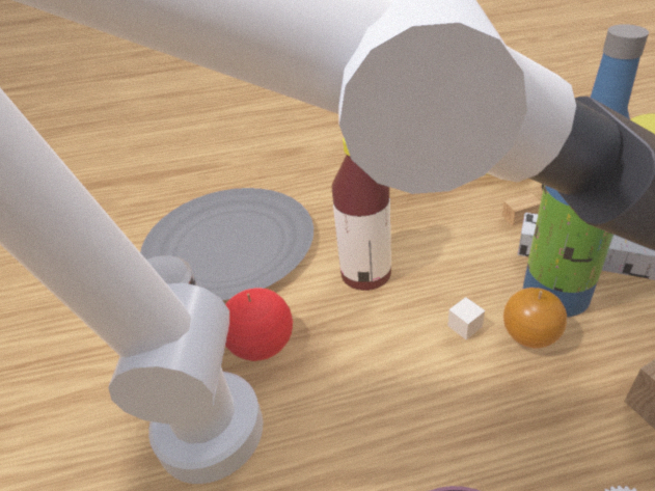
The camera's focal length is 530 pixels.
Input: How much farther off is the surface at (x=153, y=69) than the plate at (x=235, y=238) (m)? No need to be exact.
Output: Something like 0.49 m.
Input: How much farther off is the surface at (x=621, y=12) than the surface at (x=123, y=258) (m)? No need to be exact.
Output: Something like 0.90 m.
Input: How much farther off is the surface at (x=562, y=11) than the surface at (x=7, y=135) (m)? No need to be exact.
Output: Something like 1.00 m.
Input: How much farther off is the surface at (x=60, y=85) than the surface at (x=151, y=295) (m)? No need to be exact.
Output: Something like 0.82 m.
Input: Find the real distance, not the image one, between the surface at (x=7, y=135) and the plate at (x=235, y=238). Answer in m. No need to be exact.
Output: My estimate is 0.44 m.
